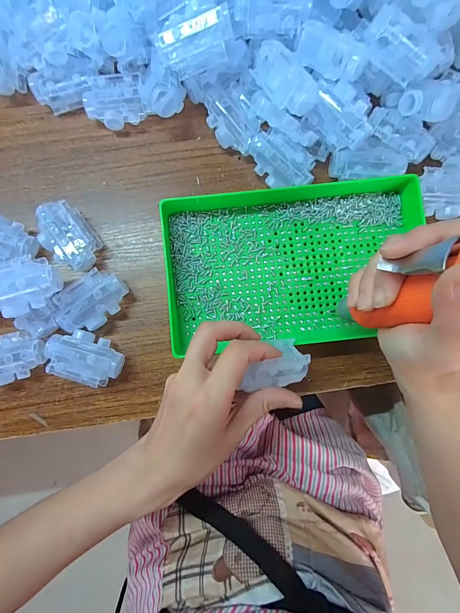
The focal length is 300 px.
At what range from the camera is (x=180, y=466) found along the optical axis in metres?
0.206

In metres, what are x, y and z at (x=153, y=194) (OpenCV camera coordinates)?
(-0.082, -0.119, 0.313)

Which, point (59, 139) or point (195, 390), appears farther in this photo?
point (59, 139)

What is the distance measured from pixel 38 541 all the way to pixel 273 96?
1.366ft

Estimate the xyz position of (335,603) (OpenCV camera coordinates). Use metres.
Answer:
(0.105, 0.297, 0.300)

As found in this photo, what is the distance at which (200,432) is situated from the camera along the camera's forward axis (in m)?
0.197

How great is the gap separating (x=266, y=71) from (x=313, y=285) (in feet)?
0.670

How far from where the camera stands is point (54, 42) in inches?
10.92

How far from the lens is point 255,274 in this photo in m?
0.297

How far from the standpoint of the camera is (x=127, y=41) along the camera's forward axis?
267 millimetres

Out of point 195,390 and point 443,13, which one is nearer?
point 195,390

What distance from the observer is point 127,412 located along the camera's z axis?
11.50 inches

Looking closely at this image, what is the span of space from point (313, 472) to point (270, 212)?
1.060ft

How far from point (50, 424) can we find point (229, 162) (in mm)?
327

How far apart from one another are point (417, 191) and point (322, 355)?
178mm

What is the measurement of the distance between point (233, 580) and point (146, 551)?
0.386 ft

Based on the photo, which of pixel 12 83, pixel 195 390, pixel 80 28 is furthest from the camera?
pixel 12 83

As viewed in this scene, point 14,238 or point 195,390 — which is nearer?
point 195,390

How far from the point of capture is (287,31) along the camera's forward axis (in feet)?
0.913

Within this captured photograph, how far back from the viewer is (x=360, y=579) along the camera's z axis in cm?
33.0

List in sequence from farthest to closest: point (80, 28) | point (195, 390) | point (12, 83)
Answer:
1. point (12, 83)
2. point (80, 28)
3. point (195, 390)

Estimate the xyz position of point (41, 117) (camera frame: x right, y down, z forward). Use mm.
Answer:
(-204, -204, 311)

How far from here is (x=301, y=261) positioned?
0.300 m
